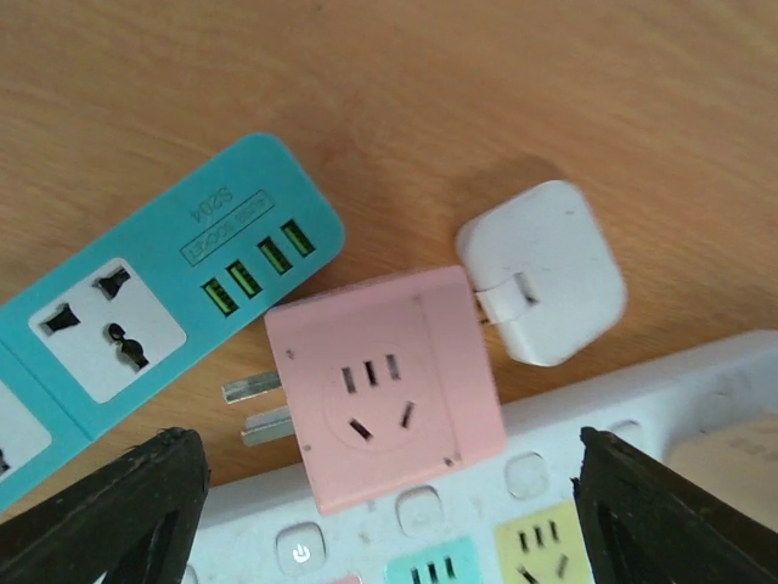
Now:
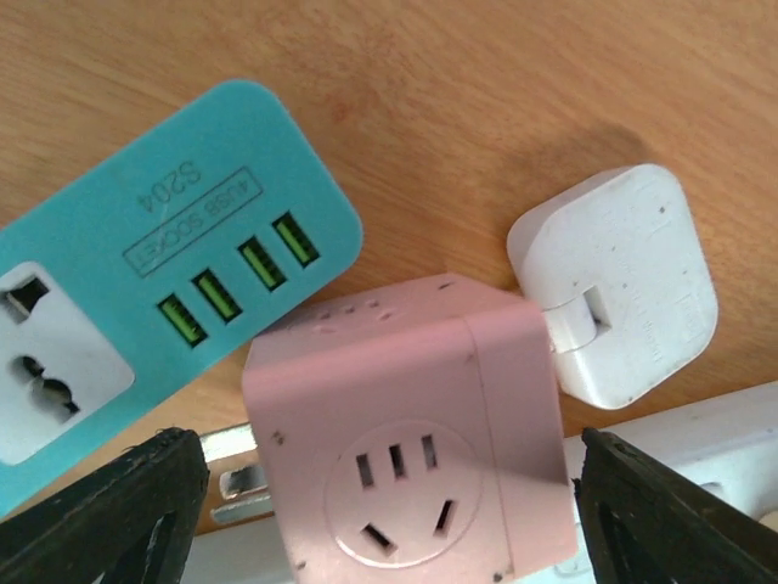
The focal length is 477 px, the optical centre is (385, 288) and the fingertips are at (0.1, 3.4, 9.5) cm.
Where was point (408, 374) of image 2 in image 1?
[374, 311]
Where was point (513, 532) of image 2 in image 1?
[457, 428]
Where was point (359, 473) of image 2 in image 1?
[344, 381]
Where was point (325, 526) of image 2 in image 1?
[323, 418]
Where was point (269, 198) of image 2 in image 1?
[278, 210]
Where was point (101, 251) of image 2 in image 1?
[165, 249]
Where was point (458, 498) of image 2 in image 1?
[416, 401]
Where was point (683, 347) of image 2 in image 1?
[600, 317]
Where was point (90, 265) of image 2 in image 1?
[158, 259]
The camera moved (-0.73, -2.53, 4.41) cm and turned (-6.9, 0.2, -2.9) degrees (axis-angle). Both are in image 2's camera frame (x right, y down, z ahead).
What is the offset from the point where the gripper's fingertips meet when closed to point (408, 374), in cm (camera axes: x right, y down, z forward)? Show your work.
Same point in image 1: (374, 311)
Lens distortion: small
Without the rotation = (374, 311) rotated by (6.9, -0.2, 2.9) degrees = (373, 253)
Shift in y = 253 - 374 = -121 px
Pixels from centre = 253 - 288 = -35 px
Depth = (focal length * move down - pixels from centre * move ahead) / shift = (477 * (-2.53) - (-35) * 4.41) / (-121) = (-1206.81 - (-154.35)) / (-121) = -1052.46 / (-121) = 8.7 cm
Right of the camera = (x - centre x) * depth / focal length = (408 - 385) * 8.7 / 477 = 0.4 cm
Down from the camera = (y - centre y) * depth / focal length = (374 - 288) * 8.7 / 477 = 1.6 cm
From the fingertips = (right, down, depth) - fingertips = (0.4, 1.6, 8.7) - (0.1, 3.4, 9.5) = (0.3, -1.8, -0.8) cm
Is that point where the fingertips would close? no
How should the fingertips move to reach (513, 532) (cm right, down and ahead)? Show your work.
Same point in image 1: (457, 428)
Lens distortion: small
Without the rotation = (457, 428) rotated by (6.9, -0.2, 2.9) degrees = (448, 371)
Shift in y = 371 - 532 = -161 px
Pixels from centre = 371 - 288 = 83 px
Depth = (focal length * move down - pixels from centre * move ahead) / shift = (477 * (-2.53) - 83 * 4.41) / (-161) = (-1206.81 - 366.03) / (-161) = -1572.84 / (-161) = 9.8 cm
Right of the camera = (x - centre x) * depth / focal length = (513 - 385) * 9.8 / 477 = 2.6 cm
Down from the camera = (y - centre y) * depth / focal length = (532 - 288) * 9.8 / 477 = 5.0 cm
From the fingertips = (right, down, depth) - fingertips = (2.6, 5.0, 9.8) - (0.1, 3.4, 9.5) = (2.5, 1.6, 0.3) cm
Is that point where the fingertips would close? maybe
